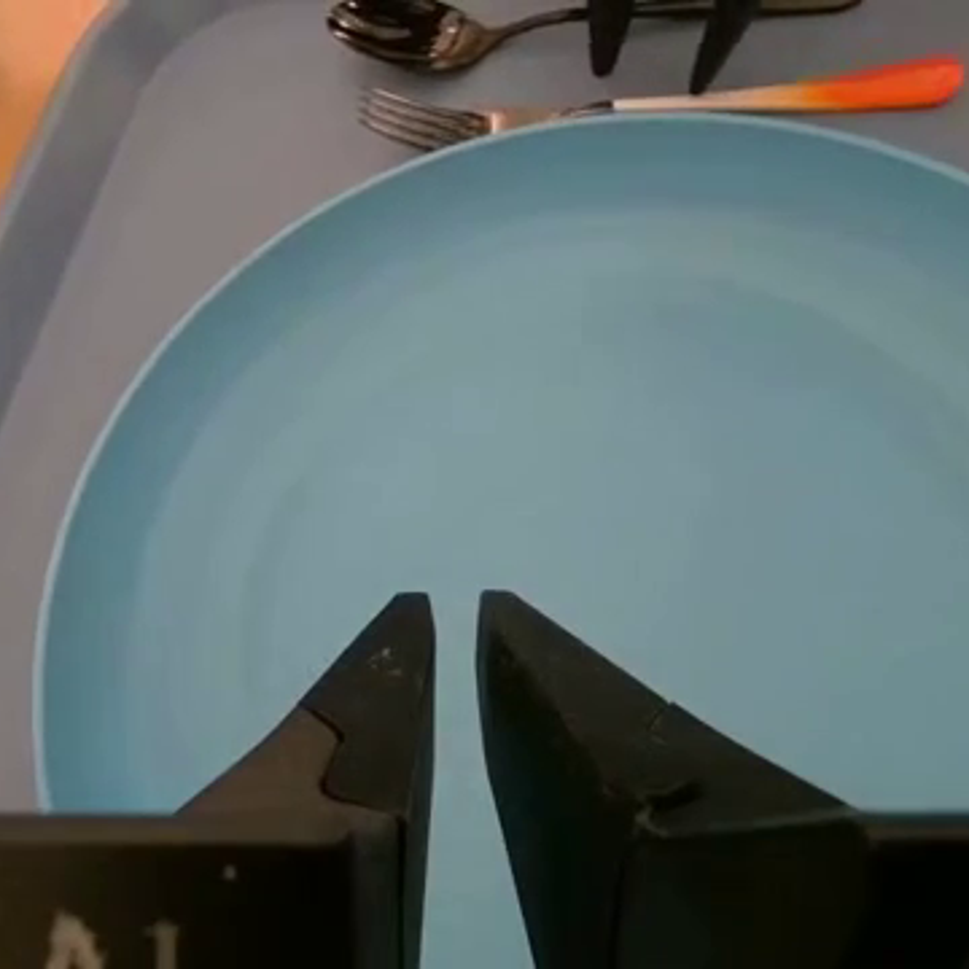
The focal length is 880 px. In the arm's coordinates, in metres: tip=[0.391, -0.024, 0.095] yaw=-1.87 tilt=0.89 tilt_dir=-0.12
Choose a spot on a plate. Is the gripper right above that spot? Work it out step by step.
Plate: pixel (693, 375)
Spot straight below the gripper: (515, 793)
Gap right in the image ≈ 0.053 m
Gap up in the image ≈ 0.098 m
Image right, in the arm's axes = (cos(yaw), sin(yaw)) = (cos(-1.87), sin(-1.87)) = (-0.295, -0.956)
Image up, in the arm's axes = (-sin(yaw), cos(yaw)) = (0.956, -0.295)
Move = gap right * image right + gap up * image up = 0.053 * (-0.295, -0.956) + 0.098 * (0.956, -0.295) = (0.078, -0.080) m
Goal = tip + move = (0.391, -0.024) + (0.078, -0.080) = (0.469, -0.104) m
Length of the move = sqrt(0.078^2 + (-0.080)^2) = 0.112 m
Lined up (within 0.02 m)? 0.112 >= 0.02, so no
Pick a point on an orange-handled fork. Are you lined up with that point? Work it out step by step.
Orange-handled fork: pixel (908, 84)
Spot straight below the gripper: (515, 793)
Gap right in the image ≈ 0.127 m
Gap up in the image ≈ 0.183 m
Image right, in the arm's axes = (cos(yaw), sin(yaw)) = (cos(-1.87), sin(-1.87)) = (-0.295, -0.956)
Image up, in the arm's axes = (-sin(yaw), cos(yaw)) = (0.956, -0.295)
Move = gap right * image right + gap up * image up = 0.127 * (-0.295, -0.956) + 0.183 * (0.956, -0.295) = (0.137, -0.175) m
Goal = tip + move = (0.391, -0.024) + (0.137, -0.175) = (0.528, -0.199) m
Length of the move = sqrt(0.137^2 + (-0.175)^2) = 0.222 m
Lined up (within 0.02 m)? 0.222 >= 0.02, so no
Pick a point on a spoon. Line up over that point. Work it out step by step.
Spoon: pixel (429, 44)
Spot straight below the gripper: (515, 793)
Gap right in the image ≈ -0.008 m
Gap up in the image ≈ 0.242 m
Image right, in the arm's axes = (cos(yaw), sin(yaw)) = (cos(-1.87), sin(-1.87)) = (-0.295, -0.956)
Image up, in the arm's axes = (-sin(yaw), cos(yaw)) = (0.956, -0.295)
Move = gap right * image right + gap up * image up = -0.008 * (-0.295, -0.956) + 0.242 * (0.956, -0.295) = (0.234, -0.064) m
Goal = tip + move = (0.391, -0.024) + (0.234, -0.064) = (0.625, -0.088) m
Length of the move = sqrt(0.234^2 + (-0.064)^2) = 0.243 m
Lined up already (within 0.02 m)? 0.243 >= 0.02, so no
